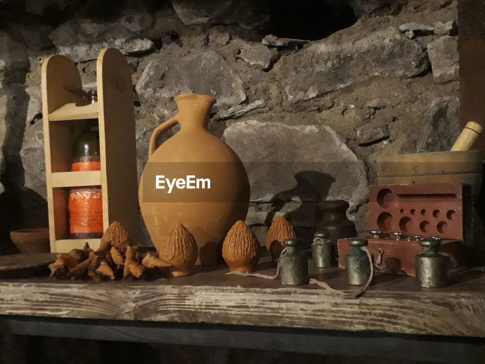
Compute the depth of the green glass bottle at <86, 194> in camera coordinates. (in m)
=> 1.179 meters.
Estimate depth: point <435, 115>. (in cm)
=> 124.3 centimeters.
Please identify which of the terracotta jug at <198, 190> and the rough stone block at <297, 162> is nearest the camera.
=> The terracotta jug.
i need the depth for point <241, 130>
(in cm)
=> 135.7 centimeters.
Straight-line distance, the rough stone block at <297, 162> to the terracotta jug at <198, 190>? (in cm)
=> 35.5 centimeters.
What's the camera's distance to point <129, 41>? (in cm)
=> 142.6 centimeters.
